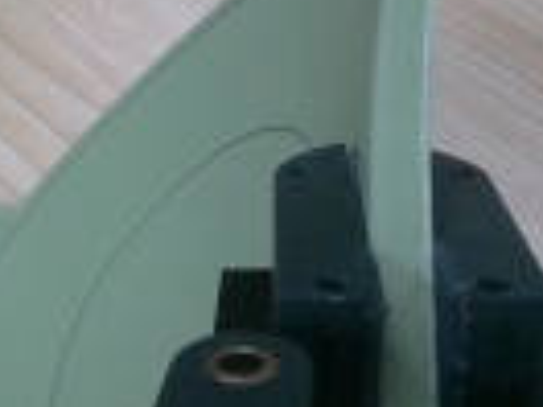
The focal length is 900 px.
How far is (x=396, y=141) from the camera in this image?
0.305 feet

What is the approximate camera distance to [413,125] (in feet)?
0.308

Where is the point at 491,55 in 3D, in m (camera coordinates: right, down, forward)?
(0.052, -0.035, 0.207)

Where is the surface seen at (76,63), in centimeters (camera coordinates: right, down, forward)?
(-5.3, -3.8, 24.3)

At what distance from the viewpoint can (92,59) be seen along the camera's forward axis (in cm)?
24.3

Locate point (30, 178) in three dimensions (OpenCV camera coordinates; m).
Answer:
(-0.062, -0.007, 0.231)

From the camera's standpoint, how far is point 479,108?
20.2 centimetres

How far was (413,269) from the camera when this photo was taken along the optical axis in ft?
0.277

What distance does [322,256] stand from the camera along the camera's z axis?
8.4 cm

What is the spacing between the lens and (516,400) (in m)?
0.078

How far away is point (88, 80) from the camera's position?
0.240 metres

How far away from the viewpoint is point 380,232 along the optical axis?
0.088m
